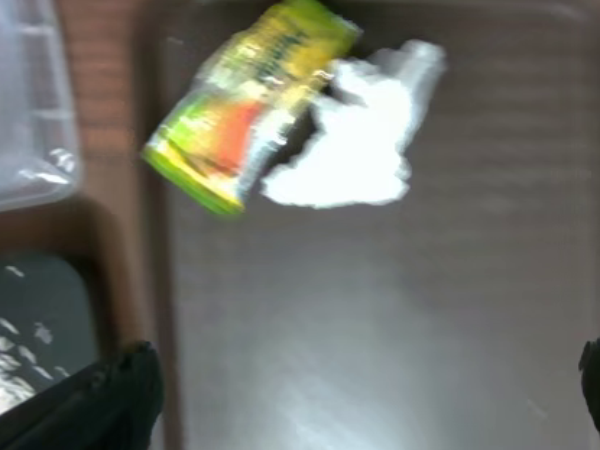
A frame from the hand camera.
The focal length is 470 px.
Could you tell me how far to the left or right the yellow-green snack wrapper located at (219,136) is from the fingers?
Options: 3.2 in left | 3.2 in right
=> 3.2 in left
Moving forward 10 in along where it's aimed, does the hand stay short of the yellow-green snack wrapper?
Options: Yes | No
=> No
